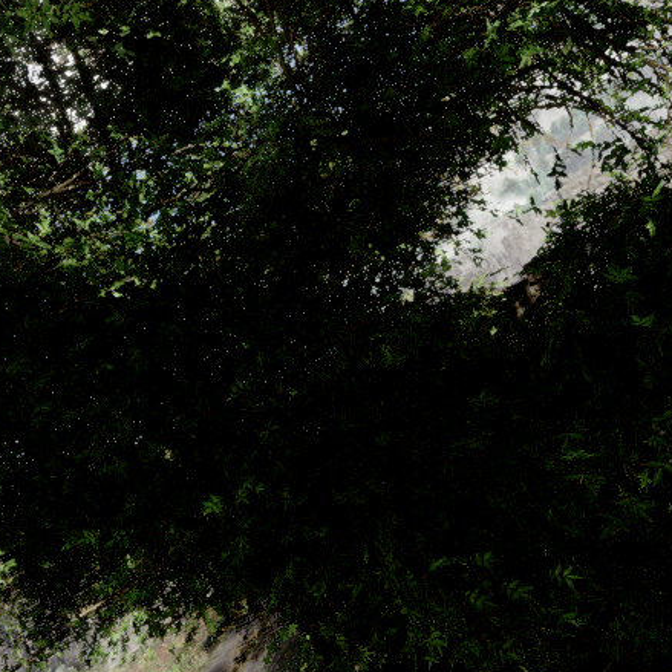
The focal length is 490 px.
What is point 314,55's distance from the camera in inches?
90.1

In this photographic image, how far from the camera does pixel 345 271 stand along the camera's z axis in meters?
3.08

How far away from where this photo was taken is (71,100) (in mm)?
4641

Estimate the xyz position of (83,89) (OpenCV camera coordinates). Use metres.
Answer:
(-2.29, -2.19, 4.31)

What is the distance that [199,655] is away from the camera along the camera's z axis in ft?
52.9

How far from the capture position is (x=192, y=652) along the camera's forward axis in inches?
654

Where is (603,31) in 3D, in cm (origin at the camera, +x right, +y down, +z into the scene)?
(138, -159, 280)

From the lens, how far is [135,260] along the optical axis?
11.0ft

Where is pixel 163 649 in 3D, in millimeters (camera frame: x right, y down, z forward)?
(-6842, 12306, 18043)

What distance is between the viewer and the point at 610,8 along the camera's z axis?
8.29 feet

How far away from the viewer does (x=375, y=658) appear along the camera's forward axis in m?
5.91

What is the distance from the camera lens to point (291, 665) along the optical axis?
13.0 m
